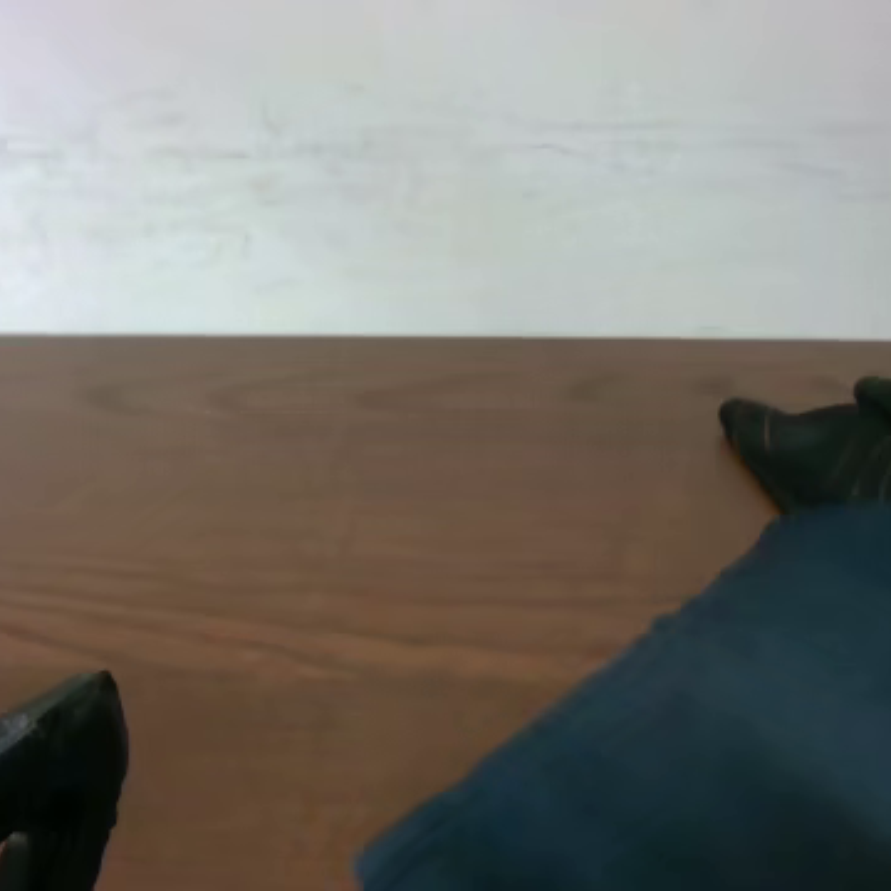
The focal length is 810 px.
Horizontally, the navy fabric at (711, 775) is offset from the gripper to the right.
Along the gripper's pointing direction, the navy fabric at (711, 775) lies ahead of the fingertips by 13.1 centimetres.
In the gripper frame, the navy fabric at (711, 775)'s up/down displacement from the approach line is 14.7 centimetres down.
